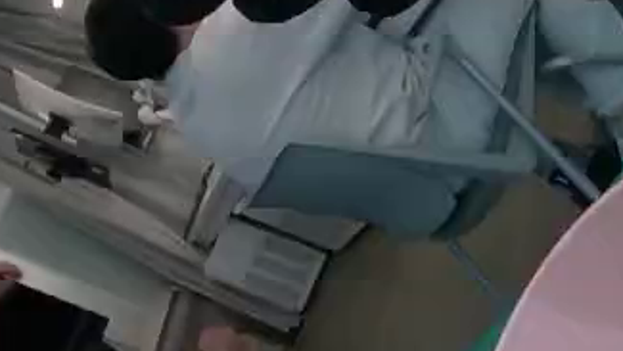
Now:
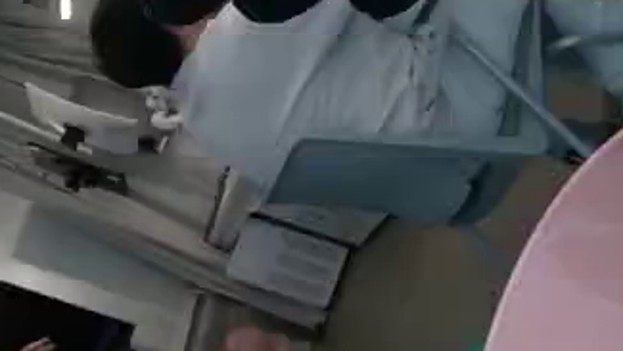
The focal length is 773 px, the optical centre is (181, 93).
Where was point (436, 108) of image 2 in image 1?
[425, 121]
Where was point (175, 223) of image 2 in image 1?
[155, 219]
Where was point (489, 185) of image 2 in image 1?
[474, 200]
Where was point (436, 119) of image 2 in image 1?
[425, 132]
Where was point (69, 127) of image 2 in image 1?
[55, 116]
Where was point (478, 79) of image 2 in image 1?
[470, 95]
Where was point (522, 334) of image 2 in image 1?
out of view
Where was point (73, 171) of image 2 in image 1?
[56, 161]
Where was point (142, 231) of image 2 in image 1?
[122, 224]
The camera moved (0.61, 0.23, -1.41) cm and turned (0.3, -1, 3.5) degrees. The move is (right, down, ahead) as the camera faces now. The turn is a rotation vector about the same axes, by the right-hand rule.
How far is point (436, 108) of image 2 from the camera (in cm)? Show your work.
Match in image 1: (425, 121)
Lens distortion: small
Without the rotation = (425, 121) rotated by (-0.3, 1, -3.5) degrees = (441, 110)
Shift in x = 441 - 436 = 5 px, too small to triangulate
Estimated depth: about 136.9 cm
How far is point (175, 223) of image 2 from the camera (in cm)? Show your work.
Match in image 1: (155, 219)
Lens distortion: small
Without the rotation = (155, 219) rotated by (-0.3, 1, -3.5) degrees = (176, 224)
Shift in x = 176 - 175 = 1 px, too small to triangulate
Estimated depth: about 450.4 cm
